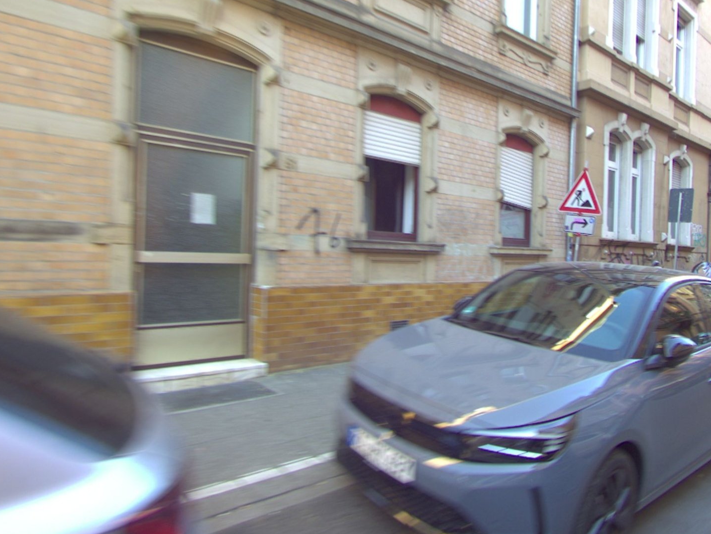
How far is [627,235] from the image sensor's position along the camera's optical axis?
10446mm

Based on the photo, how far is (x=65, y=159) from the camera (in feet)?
14.3

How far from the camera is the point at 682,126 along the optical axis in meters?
11.9

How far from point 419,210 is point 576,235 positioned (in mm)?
3818

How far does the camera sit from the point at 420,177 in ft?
23.0

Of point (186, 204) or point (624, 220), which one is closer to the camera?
point (186, 204)

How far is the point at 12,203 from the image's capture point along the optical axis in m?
4.17

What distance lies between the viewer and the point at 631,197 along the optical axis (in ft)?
34.2

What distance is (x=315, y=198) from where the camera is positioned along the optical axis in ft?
19.1

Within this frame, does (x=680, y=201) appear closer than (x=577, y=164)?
No

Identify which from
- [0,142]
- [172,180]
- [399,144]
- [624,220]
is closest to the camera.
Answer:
[0,142]

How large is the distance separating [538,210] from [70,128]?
7.15 meters

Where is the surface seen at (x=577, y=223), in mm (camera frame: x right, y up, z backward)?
(4871, 904, -10504)

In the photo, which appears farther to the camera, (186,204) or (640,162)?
(640,162)

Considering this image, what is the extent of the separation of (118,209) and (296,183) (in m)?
1.87

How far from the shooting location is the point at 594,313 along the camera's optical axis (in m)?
4.78

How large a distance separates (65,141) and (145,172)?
2.28 feet

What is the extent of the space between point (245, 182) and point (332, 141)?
1.16 meters

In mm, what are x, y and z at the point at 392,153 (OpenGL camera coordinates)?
(513, 1480, -6671)

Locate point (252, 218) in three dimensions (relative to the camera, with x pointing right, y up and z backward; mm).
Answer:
(-1117, 513, -5461)

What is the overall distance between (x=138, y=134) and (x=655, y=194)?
1094 cm

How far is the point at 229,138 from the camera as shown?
5.30 m

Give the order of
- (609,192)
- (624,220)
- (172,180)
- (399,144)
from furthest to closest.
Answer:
1. (624,220)
2. (609,192)
3. (399,144)
4. (172,180)
